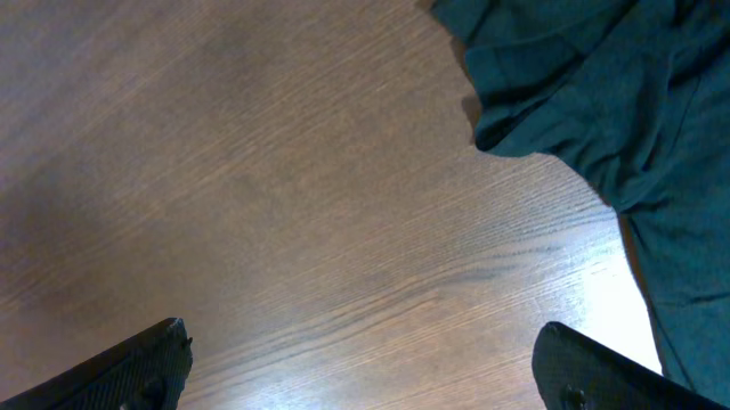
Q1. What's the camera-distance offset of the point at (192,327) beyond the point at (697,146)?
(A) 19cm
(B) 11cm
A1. B

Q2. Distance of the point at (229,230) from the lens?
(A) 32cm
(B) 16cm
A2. A

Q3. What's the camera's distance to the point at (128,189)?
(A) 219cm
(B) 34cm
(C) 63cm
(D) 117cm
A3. B

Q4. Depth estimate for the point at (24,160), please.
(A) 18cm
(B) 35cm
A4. B

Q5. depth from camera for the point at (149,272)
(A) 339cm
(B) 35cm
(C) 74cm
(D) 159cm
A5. B

